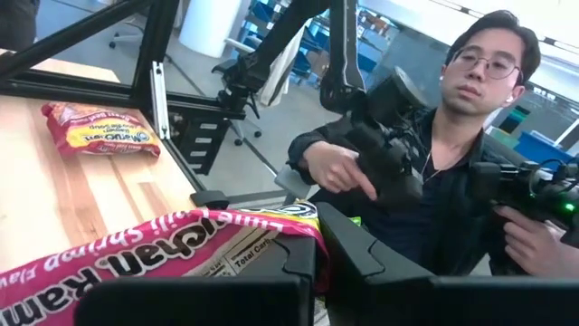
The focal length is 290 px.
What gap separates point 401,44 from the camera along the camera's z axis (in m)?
4.322

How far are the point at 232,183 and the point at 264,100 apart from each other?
71.8 cm

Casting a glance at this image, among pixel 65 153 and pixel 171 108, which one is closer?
pixel 65 153

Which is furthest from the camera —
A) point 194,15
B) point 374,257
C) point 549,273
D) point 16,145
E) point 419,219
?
point 194,15

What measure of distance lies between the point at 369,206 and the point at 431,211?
15.5cm

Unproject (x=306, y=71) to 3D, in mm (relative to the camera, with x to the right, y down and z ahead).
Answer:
(267, -1686, 5267)

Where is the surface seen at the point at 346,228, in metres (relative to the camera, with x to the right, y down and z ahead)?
(0.016, 0.018, 0.083)

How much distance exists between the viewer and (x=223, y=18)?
3776 mm

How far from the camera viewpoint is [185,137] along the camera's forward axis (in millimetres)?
713

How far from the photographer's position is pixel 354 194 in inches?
32.09

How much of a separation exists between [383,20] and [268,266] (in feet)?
16.738

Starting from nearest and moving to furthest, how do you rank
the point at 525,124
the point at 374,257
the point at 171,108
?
the point at 374,257
the point at 171,108
the point at 525,124

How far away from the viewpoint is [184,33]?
3.893m

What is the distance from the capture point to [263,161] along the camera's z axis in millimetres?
2607

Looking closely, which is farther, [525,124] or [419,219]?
[525,124]

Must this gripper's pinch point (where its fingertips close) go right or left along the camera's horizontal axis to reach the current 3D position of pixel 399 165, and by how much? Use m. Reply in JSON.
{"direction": "right", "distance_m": 0.154}

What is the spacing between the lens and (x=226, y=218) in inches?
3.29

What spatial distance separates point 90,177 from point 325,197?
0.595 metres

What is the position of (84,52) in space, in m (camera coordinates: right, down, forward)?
(-1.908, -1.041, 2.674)

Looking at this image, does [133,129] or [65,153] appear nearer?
[65,153]

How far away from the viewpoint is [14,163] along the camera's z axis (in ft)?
1.186

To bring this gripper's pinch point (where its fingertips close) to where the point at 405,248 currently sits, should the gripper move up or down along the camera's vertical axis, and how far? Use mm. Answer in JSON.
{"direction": "down", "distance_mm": 201}

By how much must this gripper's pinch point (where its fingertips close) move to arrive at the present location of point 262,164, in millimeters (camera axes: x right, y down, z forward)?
(-258, -32, 2440)

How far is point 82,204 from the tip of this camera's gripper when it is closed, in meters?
0.365

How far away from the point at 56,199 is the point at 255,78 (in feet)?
1.640

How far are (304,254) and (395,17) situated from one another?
16.617ft

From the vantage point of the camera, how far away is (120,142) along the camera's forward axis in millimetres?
439
